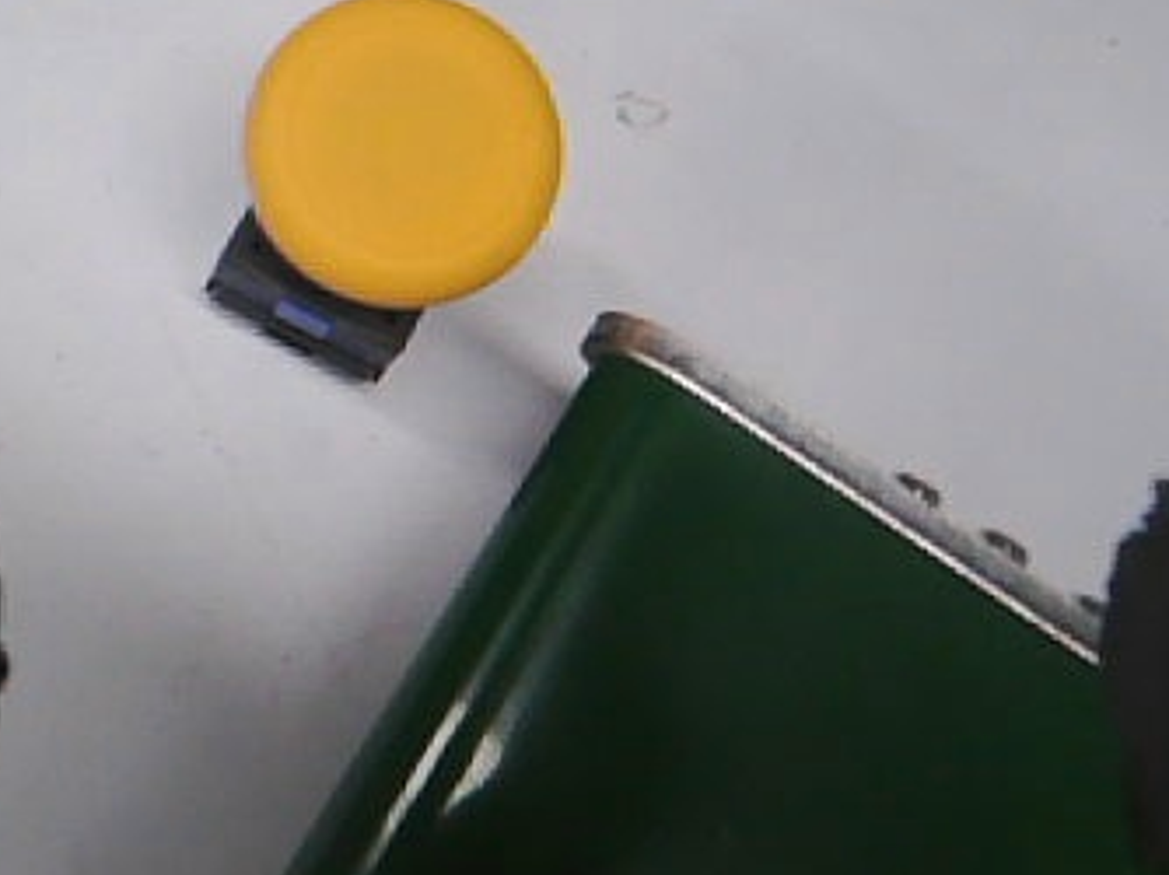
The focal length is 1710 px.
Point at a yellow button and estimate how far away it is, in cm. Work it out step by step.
Position in the image: (407, 148)
Endpoints: (250, 150), (561, 150)
Size in pixels = 561 − 250 = 311 px
Actual size ≈ 3.7 cm
Depth = focal length × actual size ÷ size in pixels = 1710 × 3.7 ÷ 311 = 20.3 cm
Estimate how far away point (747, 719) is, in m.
0.20
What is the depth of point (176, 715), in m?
0.25
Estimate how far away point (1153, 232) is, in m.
0.31
